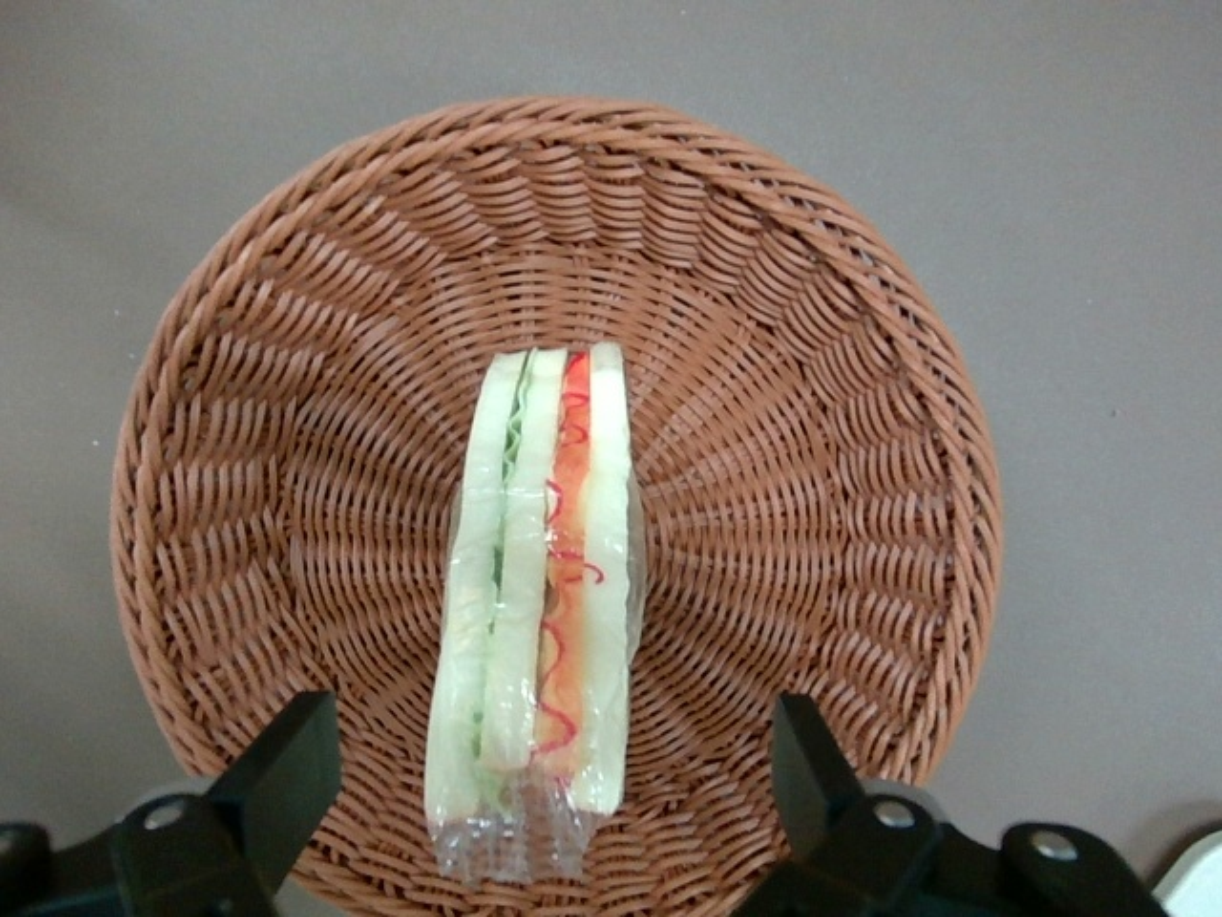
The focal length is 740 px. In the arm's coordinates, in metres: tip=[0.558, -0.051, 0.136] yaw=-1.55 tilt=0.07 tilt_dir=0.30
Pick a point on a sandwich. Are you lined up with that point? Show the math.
Sandwich: pixel (545, 574)
Spot straight below the gripper: (569, 665)
Error right in the image ≈ -0.007 m
Error up in the image ≈ 0.019 m
Image right, in the arm's axes = (cos(yaw), sin(yaw)) = (cos(-1.55), sin(-1.55)) = (0.021, -1.000)
Image up, in the arm's axes = (-sin(yaw), cos(yaw)) = (1.000, 0.021)
Move = error right × image right + error up × image up = -0.007 × (0.021, -1.000) + 0.019 × (1.000, 0.021) = (0.019, 0.007) m
Goal = tip + move = (0.558, -0.051) + (0.019, 0.007) = (0.577, -0.044) m
Distance to move = √(0.019² + 0.007²) = 0.02025 m
Lined up (within 0.02 m)? 0.02025 ≥ 0.02, so no
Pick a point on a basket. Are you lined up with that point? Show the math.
Basket: pixel (821, 383)
Spot straight below the gripper: (569, 665)
Error right in the image ≈ 0.086 m
Error up in the image ≈ 0.071 m
Image right, in the arm's axes = (cos(yaw), sin(yaw)) = (cos(-1.55), sin(-1.55)) = (0.021, -1.000)
Image up, in the arm's axes = (-sin(yaw), cos(yaw)) = (1.000, 0.021)
Move = error right × image right + error up × image up = 0.086 × (0.021, -1.000) + 0.071 × (1.000, 0.021) = (0.073, -0.085) m
Goal = tip + move = (0.558, -0.051) + (0.073, -0.085) = (0.631, -0.136) m
Distance to move = √(0.073² + (-0.085)²) = 0.112 m
Lined up (within 0.02 m)? 0.112 ≥ 0.02, so no
